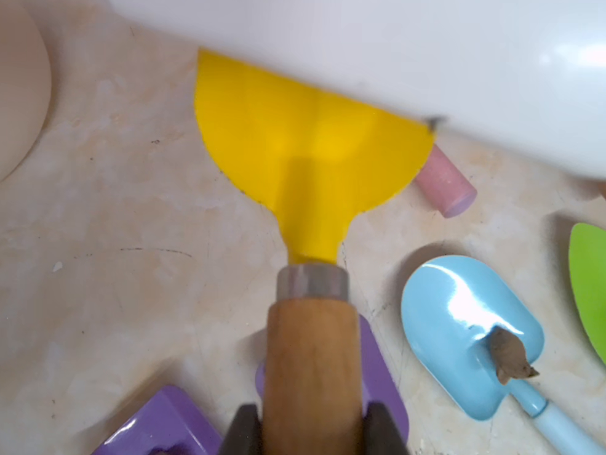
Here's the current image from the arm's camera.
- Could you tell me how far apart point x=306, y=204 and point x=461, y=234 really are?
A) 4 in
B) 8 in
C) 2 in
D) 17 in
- B)
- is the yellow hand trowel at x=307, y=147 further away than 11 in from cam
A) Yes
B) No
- B)
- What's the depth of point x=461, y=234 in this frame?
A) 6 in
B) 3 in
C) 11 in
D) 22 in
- C)
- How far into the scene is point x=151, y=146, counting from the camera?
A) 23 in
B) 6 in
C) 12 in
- C)
